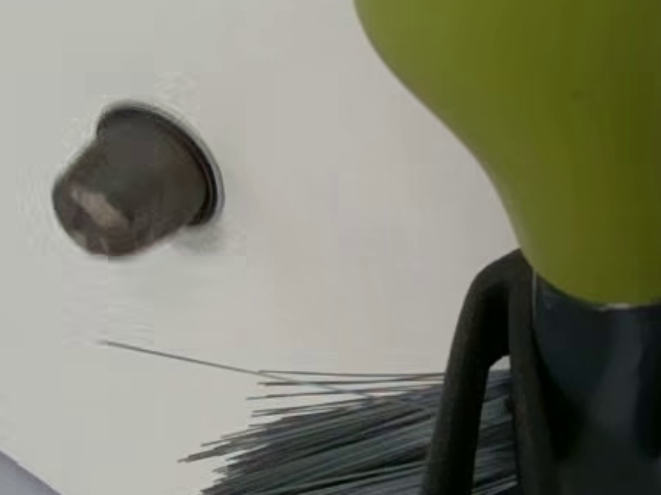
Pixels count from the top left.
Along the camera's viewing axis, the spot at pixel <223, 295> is 10.8 inches out.
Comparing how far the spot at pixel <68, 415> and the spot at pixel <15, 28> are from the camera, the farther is the spot at pixel <68, 415>.
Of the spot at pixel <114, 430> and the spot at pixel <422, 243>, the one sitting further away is the spot at pixel <114, 430>.
